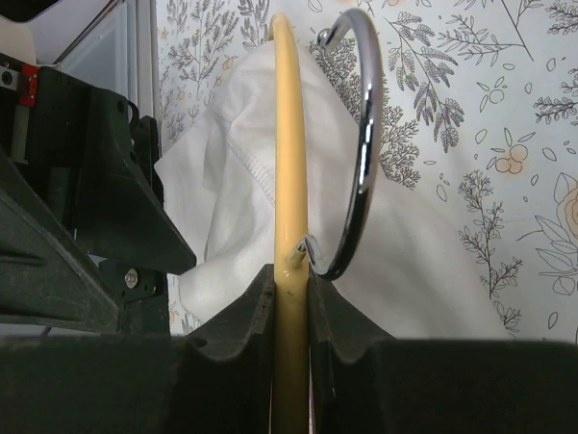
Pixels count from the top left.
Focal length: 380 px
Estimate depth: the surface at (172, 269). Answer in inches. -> 9.0 in.
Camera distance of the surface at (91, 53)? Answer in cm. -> 54.6 cm.
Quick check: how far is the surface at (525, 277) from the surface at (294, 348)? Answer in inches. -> 5.8 in.
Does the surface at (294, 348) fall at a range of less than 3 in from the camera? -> Nope.
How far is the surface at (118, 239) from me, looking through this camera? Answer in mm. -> 228 mm.
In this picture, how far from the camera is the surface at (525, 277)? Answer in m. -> 0.193 m.
